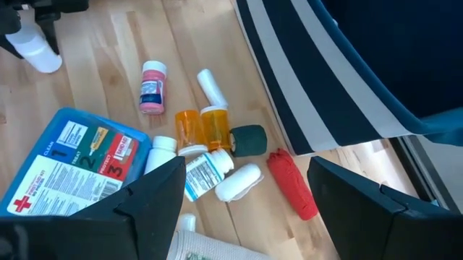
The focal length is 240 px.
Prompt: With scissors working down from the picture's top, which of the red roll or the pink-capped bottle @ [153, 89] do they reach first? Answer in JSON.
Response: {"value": "the pink-capped bottle"}

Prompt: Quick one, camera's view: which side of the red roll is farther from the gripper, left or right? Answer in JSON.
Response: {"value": "right"}

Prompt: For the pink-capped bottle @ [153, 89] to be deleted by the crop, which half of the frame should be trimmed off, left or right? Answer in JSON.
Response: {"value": "left"}

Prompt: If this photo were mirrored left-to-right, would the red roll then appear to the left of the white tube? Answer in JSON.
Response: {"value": "yes"}

